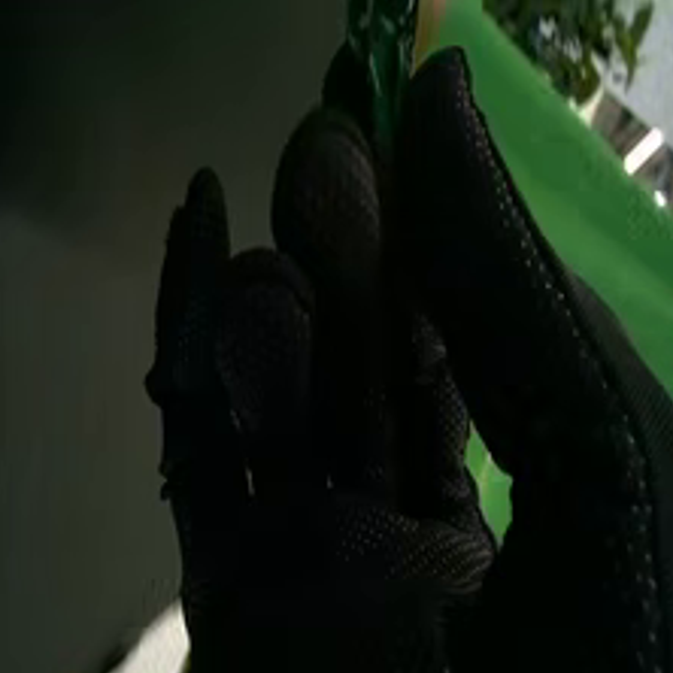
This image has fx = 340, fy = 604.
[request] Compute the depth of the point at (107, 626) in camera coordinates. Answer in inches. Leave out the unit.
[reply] 9.3
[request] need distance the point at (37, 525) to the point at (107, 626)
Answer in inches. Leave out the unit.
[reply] 3.7
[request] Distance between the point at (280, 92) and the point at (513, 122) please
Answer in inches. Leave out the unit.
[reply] 49.9
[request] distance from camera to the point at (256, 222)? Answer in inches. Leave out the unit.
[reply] 8.7
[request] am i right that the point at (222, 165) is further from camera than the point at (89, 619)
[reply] No
